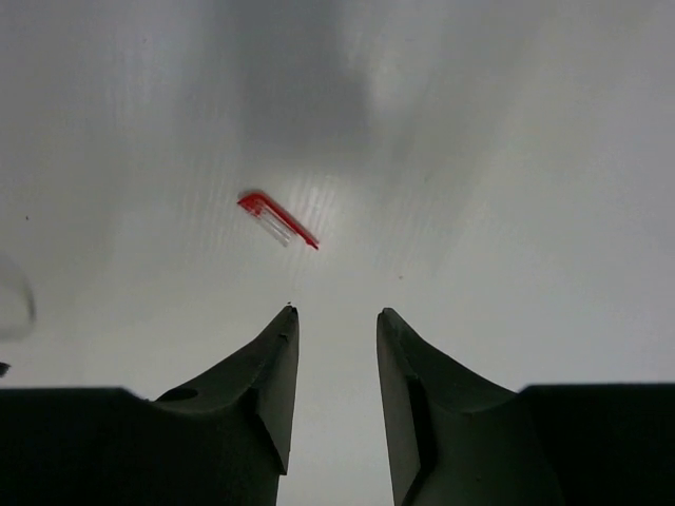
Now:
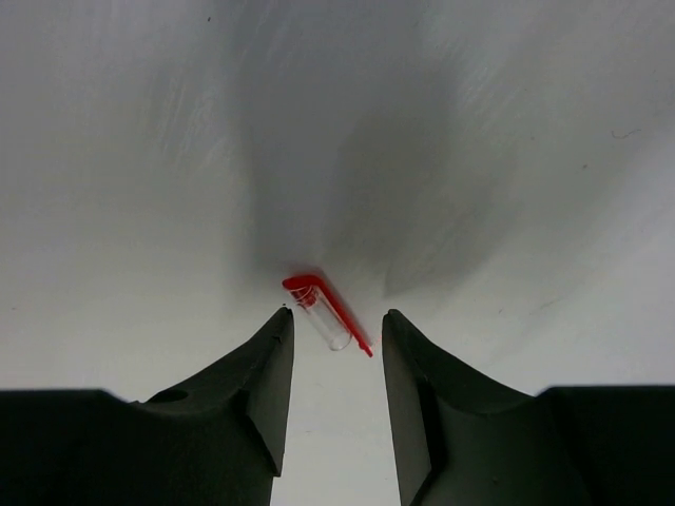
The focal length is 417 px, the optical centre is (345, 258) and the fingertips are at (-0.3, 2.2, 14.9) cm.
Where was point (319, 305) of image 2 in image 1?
[266, 214]
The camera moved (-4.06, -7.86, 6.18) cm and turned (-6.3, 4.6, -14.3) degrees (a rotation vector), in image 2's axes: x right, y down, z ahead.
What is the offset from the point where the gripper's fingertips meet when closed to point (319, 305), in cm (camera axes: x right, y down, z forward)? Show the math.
Match in image 1: (266, 214)
Lens distortion: small
Without the rotation = (266, 214) rotated by (6.3, -4.6, 14.3) degrees = (249, 143)
Shift in y = 143 − 305 = -162 px
Pixels from centre = 143 − 258 = -115 px
Depth = (focal length × move down − pixels from centre × move ahead) / shift = (417 × (-7.86) − (-115) × 6.18) / (-162) = (-3277.62 − (-710.7)) / (-162) = -2566.92 / (-162) = 15.8 cm
Right of the camera = (x − centre x) × depth / focal length = (319 − 345) × 15.8 / 417 = -1.0 cm
Down from the camera = (y − centre y) × depth / focal length = (305 − 258) × 15.8 / 417 = 1.8 cm
Offset = (right, down, depth) − fingertips = (-1.0, 1.8, 15.8) − (-0.3, 2.2, 14.9) = (-0.7, -0.4, 0.9) cm
Between the fingers? maybe
